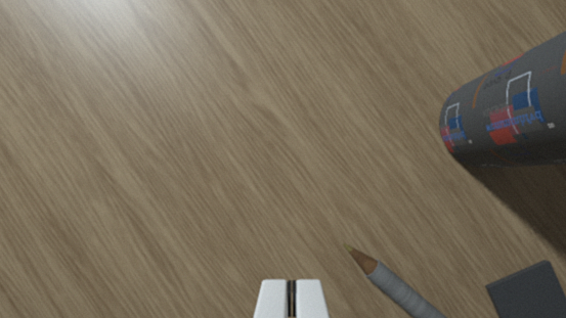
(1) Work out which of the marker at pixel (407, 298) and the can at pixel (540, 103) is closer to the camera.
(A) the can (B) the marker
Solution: (A) the can
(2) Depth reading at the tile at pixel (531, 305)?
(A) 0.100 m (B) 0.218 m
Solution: (B) 0.218 m
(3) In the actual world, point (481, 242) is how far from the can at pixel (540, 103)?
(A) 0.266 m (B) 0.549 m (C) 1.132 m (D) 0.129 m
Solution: (D) 0.129 m
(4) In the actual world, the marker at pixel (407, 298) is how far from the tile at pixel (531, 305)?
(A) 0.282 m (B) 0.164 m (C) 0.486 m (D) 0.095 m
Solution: (D) 0.095 m
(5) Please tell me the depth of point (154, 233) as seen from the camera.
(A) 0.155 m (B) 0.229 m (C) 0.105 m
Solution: (B) 0.229 m
